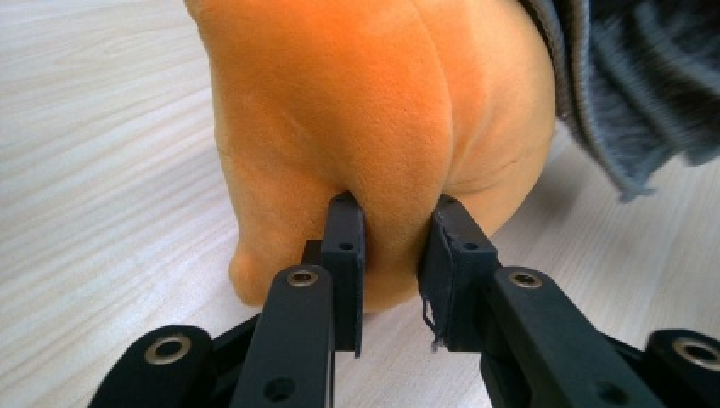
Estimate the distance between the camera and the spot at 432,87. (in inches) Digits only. 3.1
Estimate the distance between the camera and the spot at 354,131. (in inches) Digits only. 3.2
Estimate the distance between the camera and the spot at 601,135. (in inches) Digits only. 6.1
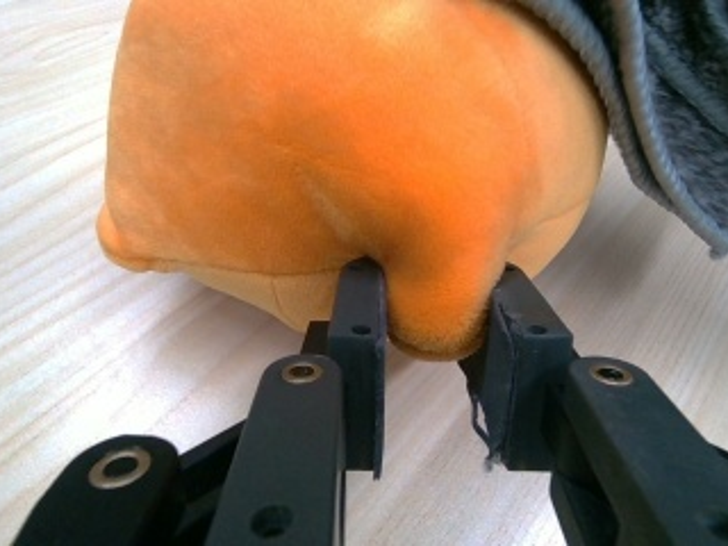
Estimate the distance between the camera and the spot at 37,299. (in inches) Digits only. 6.3
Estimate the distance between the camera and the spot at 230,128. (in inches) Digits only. 4.2
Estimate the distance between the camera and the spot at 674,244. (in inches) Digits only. 8.0
